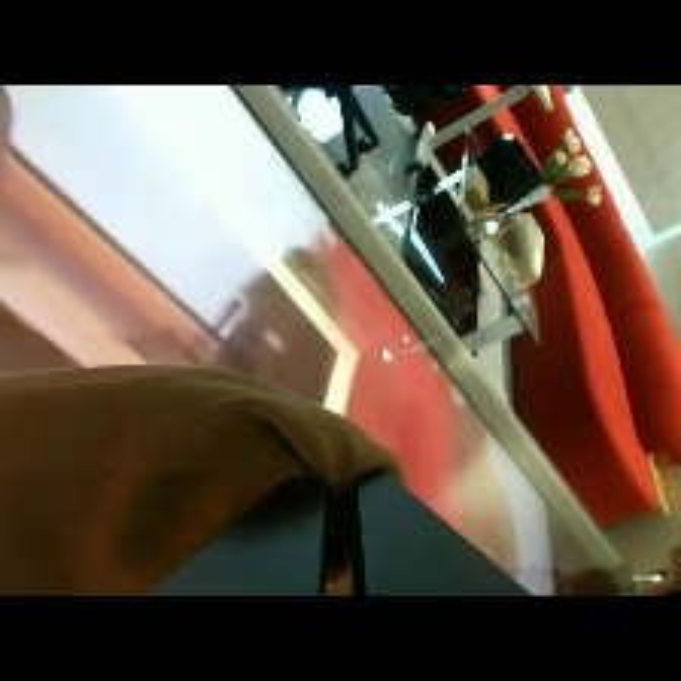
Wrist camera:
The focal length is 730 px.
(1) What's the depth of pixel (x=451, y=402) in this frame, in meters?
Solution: Approximately 0.91 meters.
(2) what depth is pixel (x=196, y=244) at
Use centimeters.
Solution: Approximately 61 centimeters.
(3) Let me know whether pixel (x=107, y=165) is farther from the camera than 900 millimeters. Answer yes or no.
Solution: No.
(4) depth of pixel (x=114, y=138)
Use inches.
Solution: Approximately 23 inches.
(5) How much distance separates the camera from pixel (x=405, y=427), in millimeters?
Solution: Approximately 783 millimeters.
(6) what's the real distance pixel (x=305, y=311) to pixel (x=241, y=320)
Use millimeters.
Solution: Approximately 109 millimeters.
